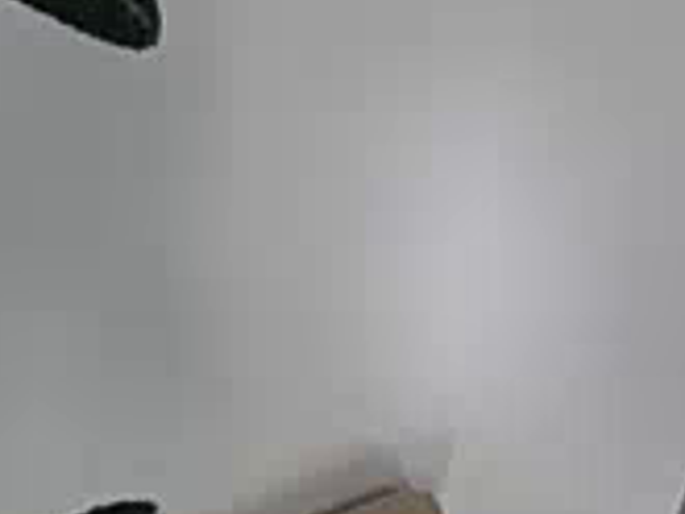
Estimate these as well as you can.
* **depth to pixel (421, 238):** 0.373 m.
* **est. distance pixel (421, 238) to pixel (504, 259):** 0.050 m.
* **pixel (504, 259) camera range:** 0.402 m.
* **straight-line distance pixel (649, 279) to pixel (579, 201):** 0.085 m.
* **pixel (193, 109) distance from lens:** 0.304 m.
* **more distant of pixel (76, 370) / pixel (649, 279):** Pixel (649, 279).
